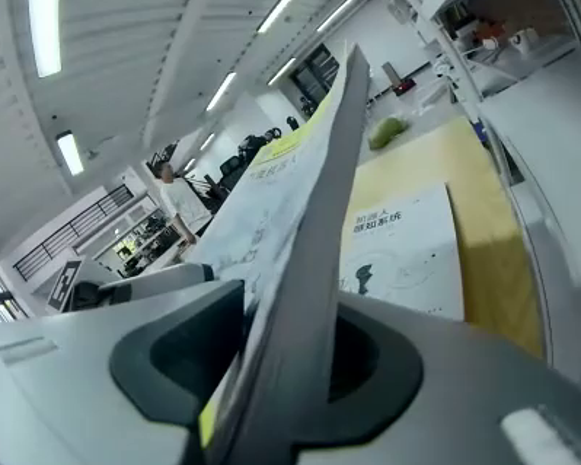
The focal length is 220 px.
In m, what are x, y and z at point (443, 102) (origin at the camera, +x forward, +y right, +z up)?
(2.140, 1.980, 1.497)

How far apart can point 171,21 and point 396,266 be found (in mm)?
2923

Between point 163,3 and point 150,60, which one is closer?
point 163,3

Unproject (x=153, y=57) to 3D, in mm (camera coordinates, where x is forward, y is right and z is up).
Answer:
(1783, -1669, 2027)

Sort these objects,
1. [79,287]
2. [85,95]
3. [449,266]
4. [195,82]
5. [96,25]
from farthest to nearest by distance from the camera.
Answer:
1. [195,82]
2. [85,95]
3. [96,25]
4. [449,266]
5. [79,287]

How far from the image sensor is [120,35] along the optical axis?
3.869 feet

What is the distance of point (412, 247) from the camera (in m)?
0.27

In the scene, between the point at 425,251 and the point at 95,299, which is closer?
the point at 95,299

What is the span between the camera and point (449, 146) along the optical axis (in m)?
0.37

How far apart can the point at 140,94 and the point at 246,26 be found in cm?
197.8

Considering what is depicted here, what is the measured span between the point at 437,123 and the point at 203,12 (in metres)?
2.89

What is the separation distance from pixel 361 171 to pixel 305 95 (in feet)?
15.33

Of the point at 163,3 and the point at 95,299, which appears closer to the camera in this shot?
the point at 95,299

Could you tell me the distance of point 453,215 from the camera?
0.832 feet

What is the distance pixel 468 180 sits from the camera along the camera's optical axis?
10.72 inches

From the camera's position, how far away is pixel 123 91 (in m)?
1.91

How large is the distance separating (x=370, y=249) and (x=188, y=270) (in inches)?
10.14

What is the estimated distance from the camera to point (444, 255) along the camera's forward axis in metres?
0.22

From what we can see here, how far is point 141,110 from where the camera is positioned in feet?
8.44

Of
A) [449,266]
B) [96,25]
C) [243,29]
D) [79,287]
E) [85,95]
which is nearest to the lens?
[79,287]

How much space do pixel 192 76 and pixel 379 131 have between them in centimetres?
304.1

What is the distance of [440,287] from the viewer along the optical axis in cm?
19.7

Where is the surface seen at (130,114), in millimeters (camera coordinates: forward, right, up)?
(2449, -2419, 1649)
